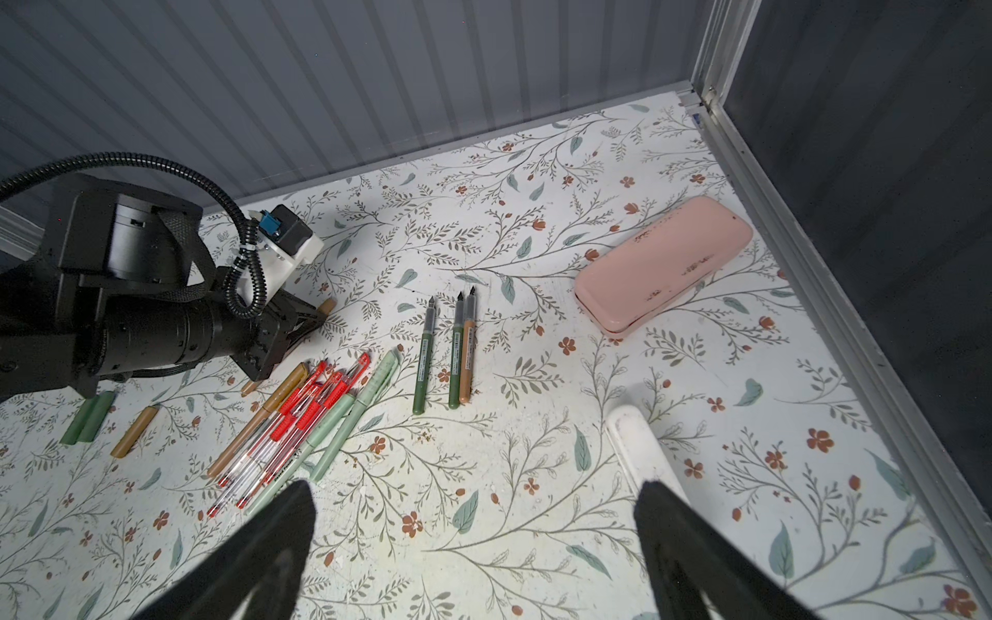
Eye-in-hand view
> The brown pen seen at <297, 375> left of the gripper? Answer yes or no.
Yes
> How far do I need to slide sideways to line up with the pink case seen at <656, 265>? Answer in a sentence.
It's 16.4 cm to the right.
> How far must the arm move sideways so the gripper is aligned with the dark green pen seen at <429, 315>? Answer in a sentence.
It's 6.2 cm to the left.
